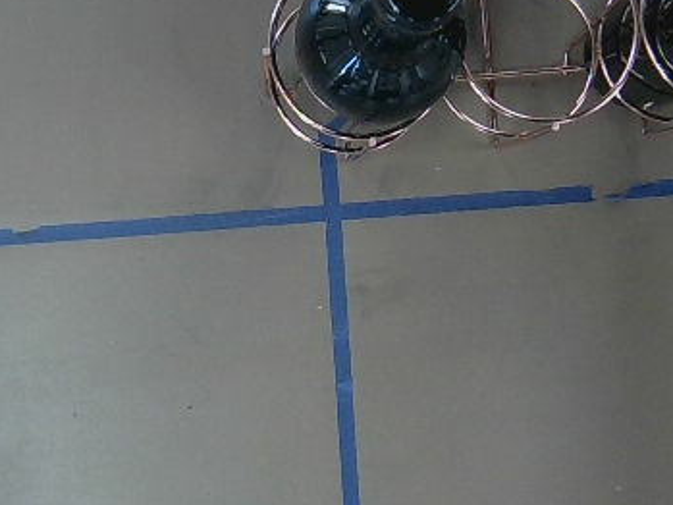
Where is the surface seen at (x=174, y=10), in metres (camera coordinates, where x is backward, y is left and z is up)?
(-0.524, 0.096, 0.143)

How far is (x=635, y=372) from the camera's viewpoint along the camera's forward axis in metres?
0.543

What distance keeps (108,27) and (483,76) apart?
223 millimetres

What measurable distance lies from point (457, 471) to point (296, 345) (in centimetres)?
12.3

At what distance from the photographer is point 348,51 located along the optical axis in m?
0.355

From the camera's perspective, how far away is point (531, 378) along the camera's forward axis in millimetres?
539

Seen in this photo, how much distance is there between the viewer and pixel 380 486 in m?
0.535

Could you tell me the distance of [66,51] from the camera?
0.521 metres

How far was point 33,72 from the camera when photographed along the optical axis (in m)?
0.520

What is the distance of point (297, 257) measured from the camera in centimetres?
53.1

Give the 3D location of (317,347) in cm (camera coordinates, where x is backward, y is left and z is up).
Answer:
(-53.2, 1.2, -5.7)

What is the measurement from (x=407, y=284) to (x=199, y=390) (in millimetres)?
139

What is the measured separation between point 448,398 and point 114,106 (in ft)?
0.865

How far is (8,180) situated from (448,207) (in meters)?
0.262

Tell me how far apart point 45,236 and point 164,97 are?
10.9cm

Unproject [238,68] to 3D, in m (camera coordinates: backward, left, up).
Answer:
(-0.527, 0.058, 0.109)

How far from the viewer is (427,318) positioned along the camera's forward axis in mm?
535

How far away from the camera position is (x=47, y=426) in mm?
523
